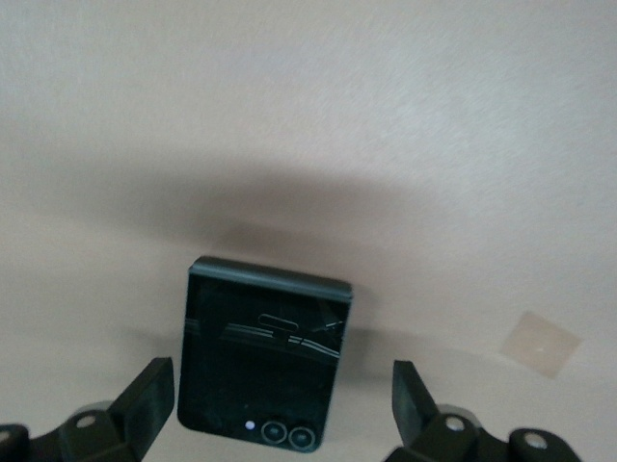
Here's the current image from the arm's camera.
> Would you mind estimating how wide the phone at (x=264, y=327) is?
Around 7.0 centimeters, I'd say.
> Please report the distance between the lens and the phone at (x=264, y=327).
I'd say 16.2 centimeters.
